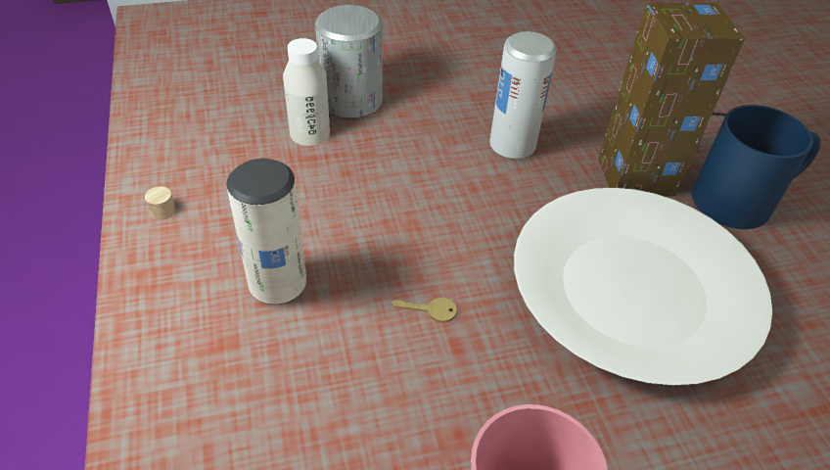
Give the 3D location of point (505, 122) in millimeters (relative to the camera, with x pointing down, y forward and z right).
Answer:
(-121, 739, 98)

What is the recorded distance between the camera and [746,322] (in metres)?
0.607

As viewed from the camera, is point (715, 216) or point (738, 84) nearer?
point (715, 216)

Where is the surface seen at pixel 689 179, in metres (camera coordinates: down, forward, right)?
(-0.061, 0.762, 0.305)

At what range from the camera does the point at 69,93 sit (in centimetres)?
189.7

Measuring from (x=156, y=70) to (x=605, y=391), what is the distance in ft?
2.161

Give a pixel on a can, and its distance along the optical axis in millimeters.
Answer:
(522, 94), 706 millimeters

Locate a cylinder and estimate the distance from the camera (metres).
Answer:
[160,203], 0.672 metres

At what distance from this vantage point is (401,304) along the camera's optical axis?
2.046 feet

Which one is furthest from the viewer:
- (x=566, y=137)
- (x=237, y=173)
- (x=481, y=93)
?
(x=481, y=93)

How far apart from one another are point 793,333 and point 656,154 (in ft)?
0.690

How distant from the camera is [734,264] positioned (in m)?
0.653

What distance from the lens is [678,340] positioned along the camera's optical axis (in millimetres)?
607

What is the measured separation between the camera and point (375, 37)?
74.7 cm

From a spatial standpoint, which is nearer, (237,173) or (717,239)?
(237,173)

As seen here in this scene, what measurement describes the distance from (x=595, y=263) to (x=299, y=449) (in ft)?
1.075

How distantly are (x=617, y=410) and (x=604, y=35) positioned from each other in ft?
1.954

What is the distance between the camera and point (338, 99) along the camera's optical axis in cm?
79.0

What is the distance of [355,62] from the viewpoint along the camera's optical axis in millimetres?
753
